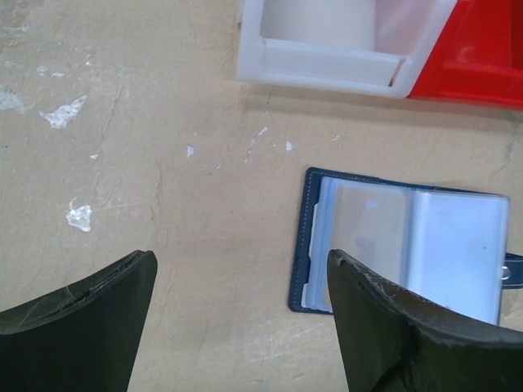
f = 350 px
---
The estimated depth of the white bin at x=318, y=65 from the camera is 22cm.
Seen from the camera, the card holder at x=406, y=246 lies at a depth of 26cm.
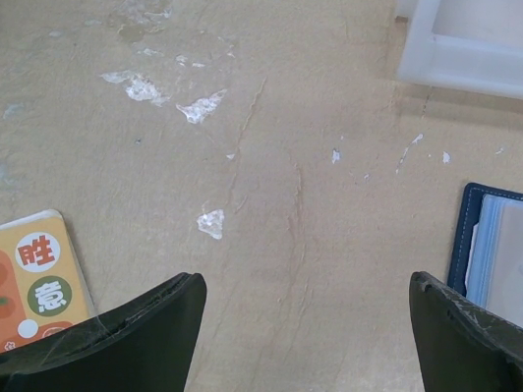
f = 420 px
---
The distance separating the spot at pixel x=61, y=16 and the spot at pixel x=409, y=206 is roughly 24cm.
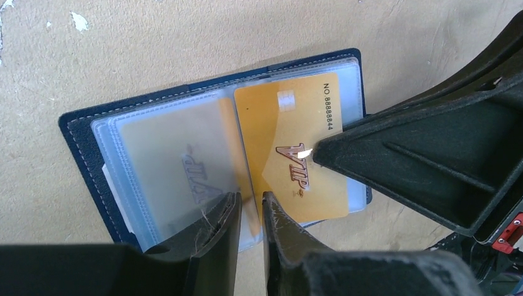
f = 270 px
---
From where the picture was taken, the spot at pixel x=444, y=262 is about 3cm away.
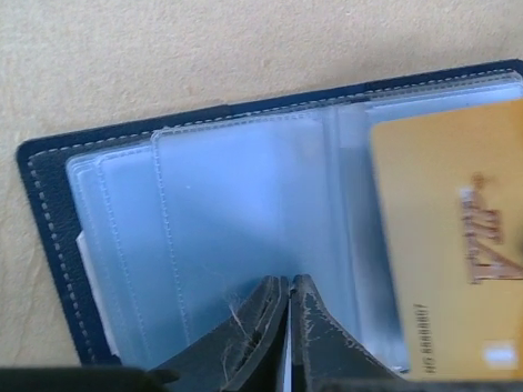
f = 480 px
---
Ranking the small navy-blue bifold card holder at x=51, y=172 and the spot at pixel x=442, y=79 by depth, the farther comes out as the spot at pixel x=442, y=79.
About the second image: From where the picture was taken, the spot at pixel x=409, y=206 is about 25cm away.
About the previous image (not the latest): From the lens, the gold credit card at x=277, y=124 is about 14cm away.
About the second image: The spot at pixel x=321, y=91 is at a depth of 26cm.
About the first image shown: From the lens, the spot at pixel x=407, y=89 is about 24cm away.
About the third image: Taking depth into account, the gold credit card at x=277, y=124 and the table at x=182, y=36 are 6cm apart.
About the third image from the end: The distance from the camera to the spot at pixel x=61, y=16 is 28cm.
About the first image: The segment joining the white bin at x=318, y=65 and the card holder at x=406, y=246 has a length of 14cm.
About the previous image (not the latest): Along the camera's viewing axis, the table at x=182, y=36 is 13cm out.
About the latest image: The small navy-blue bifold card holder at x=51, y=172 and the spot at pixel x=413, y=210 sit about 10cm from each other.
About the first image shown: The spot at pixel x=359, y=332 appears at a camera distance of 10cm.
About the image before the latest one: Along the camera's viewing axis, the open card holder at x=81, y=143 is 12cm out.
